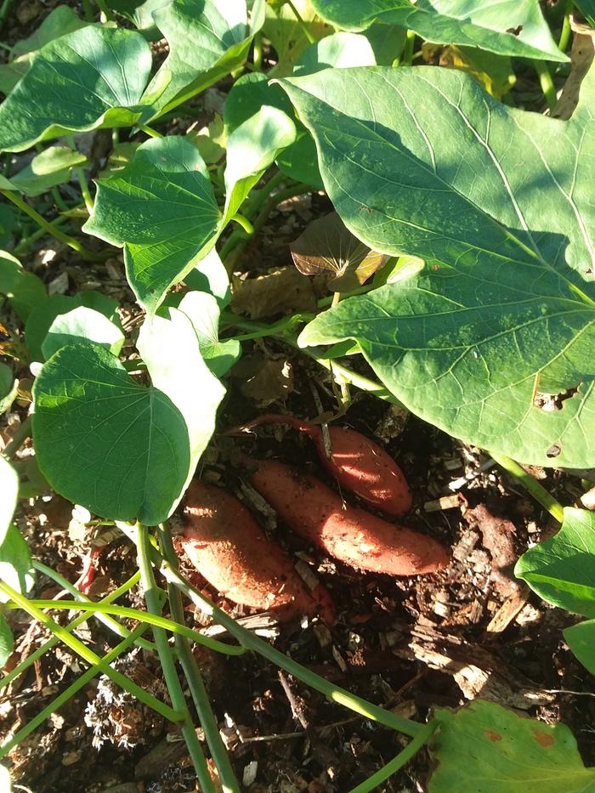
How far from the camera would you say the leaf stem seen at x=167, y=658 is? The leaf stem seen at x=167, y=658 sits about 57.0 cm away.
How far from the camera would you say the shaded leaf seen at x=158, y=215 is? The shaded leaf seen at x=158, y=215 sits about 56.8 cm away.
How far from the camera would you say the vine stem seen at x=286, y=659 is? The vine stem seen at x=286, y=659 sits about 56.0 cm away.
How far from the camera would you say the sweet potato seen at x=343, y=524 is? The sweet potato seen at x=343, y=524 sits about 63.6 cm away.
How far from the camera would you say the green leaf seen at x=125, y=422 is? The green leaf seen at x=125, y=422 sits about 57.0 cm away.
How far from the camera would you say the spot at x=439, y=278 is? The spot at x=439, y=278 sits about 51.3 cm away.
